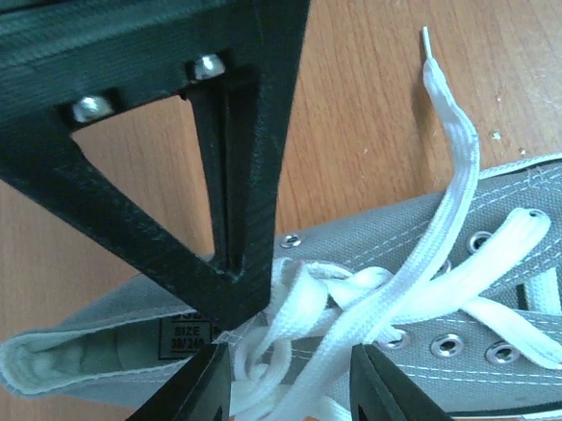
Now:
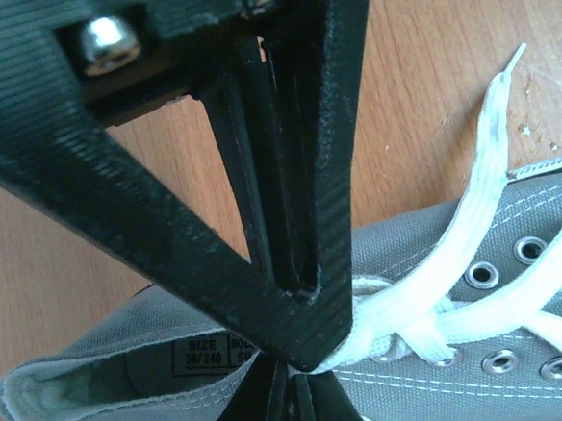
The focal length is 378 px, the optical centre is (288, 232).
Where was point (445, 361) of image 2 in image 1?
[394, 343]
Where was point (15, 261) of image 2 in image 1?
[24, 252]
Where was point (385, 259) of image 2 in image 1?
[348, 250]
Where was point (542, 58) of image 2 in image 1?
[512, 68]
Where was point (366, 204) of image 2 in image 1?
[344, 203]
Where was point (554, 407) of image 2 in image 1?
[502, 392]
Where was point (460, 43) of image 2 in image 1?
[436, 54]
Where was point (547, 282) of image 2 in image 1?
[486, 270]
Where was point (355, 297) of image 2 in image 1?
[310, 280]
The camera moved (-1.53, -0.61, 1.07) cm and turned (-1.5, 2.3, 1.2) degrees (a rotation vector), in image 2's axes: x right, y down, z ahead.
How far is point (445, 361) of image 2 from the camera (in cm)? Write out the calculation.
In image 1: (394, 343)
Lens distortion: small
Corrected for the turn = (394, 343) rotated by (1.5, -2.3, -1.2) degrees = (379, 329)
Shift in x = 379 - 445 = -66 px
Pixels from centre = 379 - 288 = 91 px
Depth = (focal length × move right - pixels from centre × move ahead) / shift = (378 × (-1.53) - 91 × 1.07) / (-66) = (-578.34 - 97.37) / (-66) = -675.71 / (-66) = 10.2 cm
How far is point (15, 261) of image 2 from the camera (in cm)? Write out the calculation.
In image 1: (24, 252)
Lens distortion: small
Corrected for the turn = (24, 252) rotated by (1.5, -2.3, -1.2) degrees = (2, 248)
Shift in x = 2 - 15 = -13 px
Pixels from centre = 2 - 288 = -286 px
Depth = (focal length × move right - pixels from centre × move ahead) / shift = (378 × (-1.53) - (-286) × 1.07) / (-13) = (-578.34 - (-306.02)) / (-13) = -272.32 / (-13) = 20.9 cm
